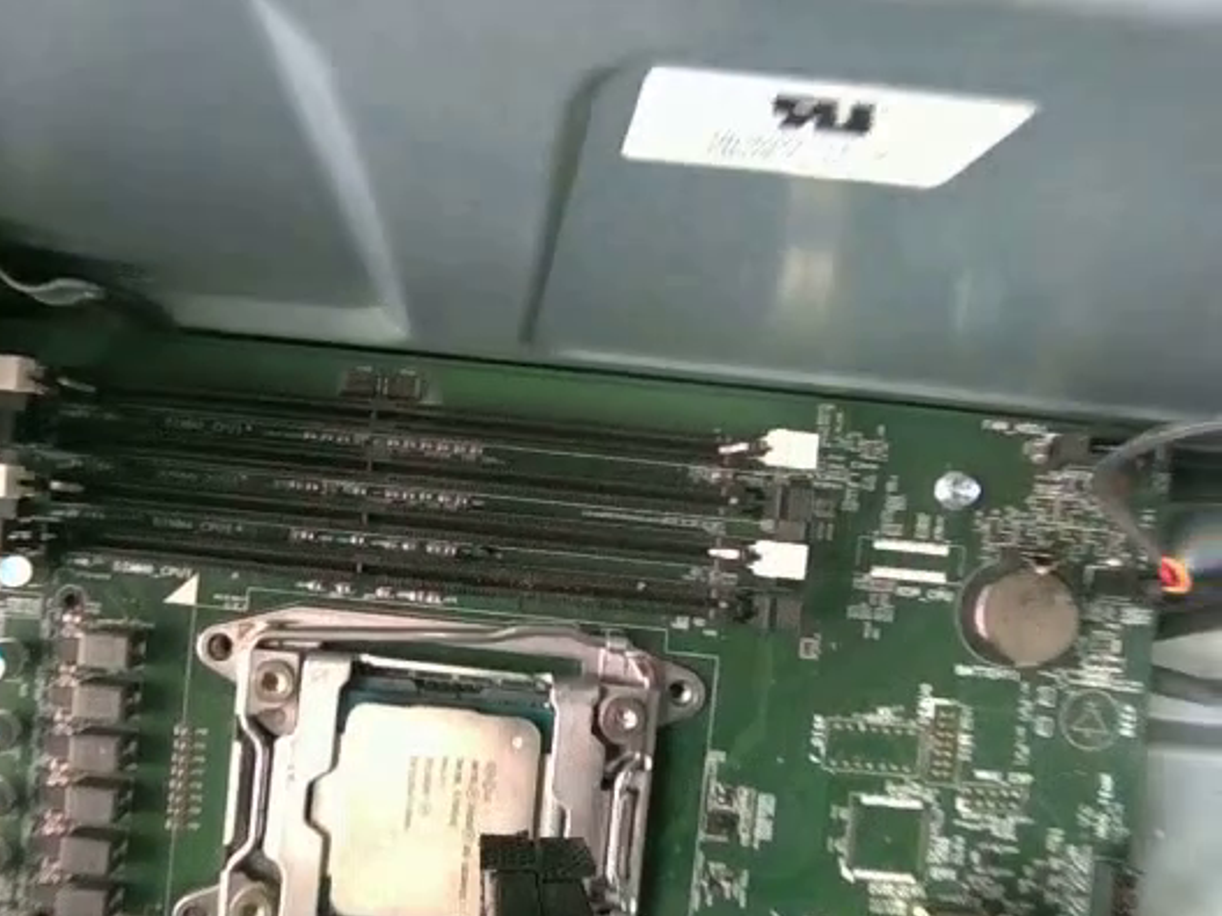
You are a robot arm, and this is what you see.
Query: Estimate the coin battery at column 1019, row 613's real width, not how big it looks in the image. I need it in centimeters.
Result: I'd say 2.2 cm.
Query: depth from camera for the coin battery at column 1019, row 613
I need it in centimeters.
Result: I'd say 18.4 cm.
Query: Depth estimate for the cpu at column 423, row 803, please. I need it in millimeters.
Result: Maybe 183 mm.
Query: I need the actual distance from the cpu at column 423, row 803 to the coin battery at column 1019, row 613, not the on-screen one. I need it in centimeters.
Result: The distance is about 12.6 cm.
